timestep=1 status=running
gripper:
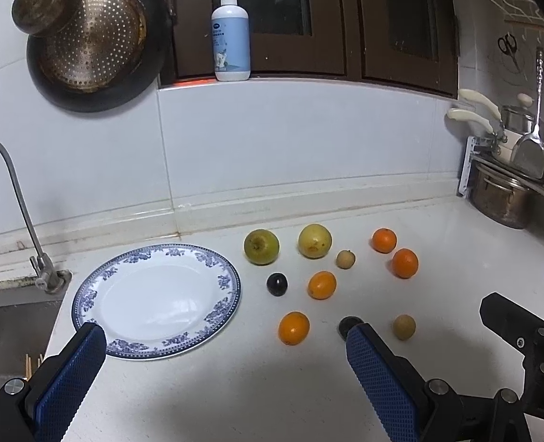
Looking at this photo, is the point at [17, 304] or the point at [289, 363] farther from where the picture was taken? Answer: the point at [17, 304]
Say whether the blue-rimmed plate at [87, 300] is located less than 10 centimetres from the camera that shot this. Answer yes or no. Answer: No.
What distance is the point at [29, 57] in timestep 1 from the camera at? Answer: It's 25.9 centimetres away.
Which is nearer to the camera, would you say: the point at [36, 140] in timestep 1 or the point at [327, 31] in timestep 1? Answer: It looks like the point at [36, 140] in timestep 1 is nearer.
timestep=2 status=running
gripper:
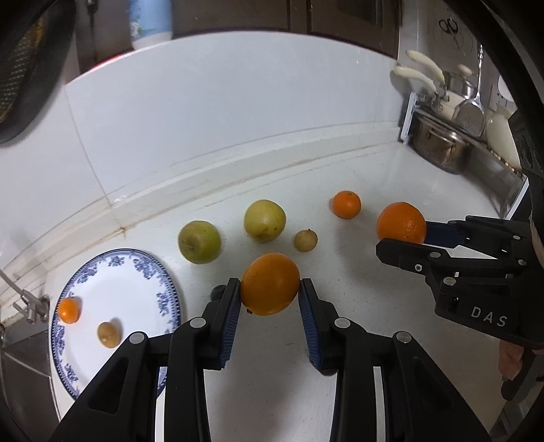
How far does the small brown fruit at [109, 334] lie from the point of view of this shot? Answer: 14.5 centimetres.
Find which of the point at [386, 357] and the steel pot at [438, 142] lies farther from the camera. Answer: the steel pot at [438, 142]
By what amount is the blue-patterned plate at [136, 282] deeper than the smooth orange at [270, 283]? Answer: About 9.7 centimetres further away.
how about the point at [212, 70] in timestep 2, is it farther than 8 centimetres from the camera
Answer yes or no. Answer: Yes.
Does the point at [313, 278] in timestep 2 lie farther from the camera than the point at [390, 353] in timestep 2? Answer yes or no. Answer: Yes.
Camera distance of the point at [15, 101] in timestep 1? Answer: Its depth is about 29.4 centimetres.
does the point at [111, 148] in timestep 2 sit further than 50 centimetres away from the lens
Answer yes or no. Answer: No.
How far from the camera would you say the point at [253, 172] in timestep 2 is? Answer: Roughly 34.1 centimetres from the viewpoint.
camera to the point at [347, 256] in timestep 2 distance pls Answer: Looks like 23.4 centimetres.
